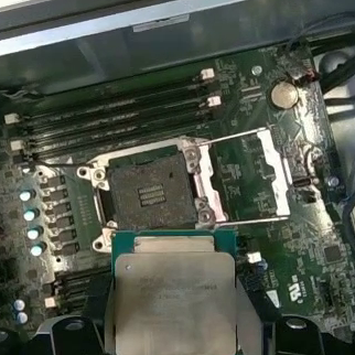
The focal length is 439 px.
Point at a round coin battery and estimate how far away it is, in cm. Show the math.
Position in the image: (280, 92)
Edge pixels: (274, 85), (293, 105)
Apparent size = √((293 - 274)² + (105 - 85)²) = 28 px
Physical size ≈ 2.0 cm
Depth = focal length · physical size / apparent size = 439 · 2.0 / 28 = 31.4 cm
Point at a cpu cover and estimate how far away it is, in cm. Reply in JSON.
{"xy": [250, 175], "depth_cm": 32.8}
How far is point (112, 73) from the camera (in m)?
0.315
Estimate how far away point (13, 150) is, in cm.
31.6
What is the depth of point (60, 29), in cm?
18.7
